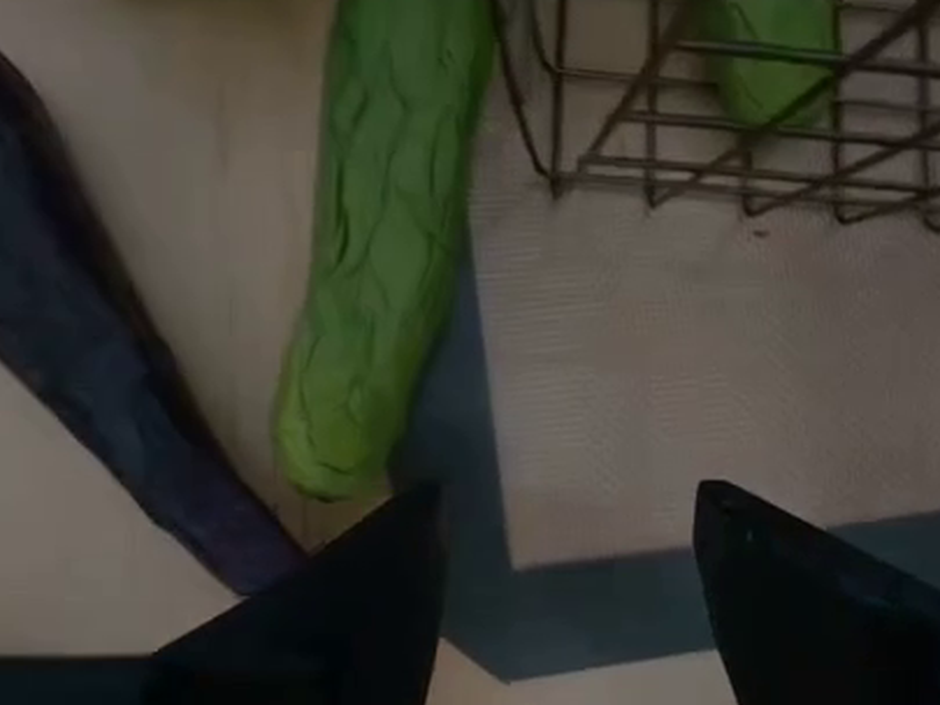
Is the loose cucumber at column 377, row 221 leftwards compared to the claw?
Yes
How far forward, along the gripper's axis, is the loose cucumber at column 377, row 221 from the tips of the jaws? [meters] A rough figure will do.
0.06 meters
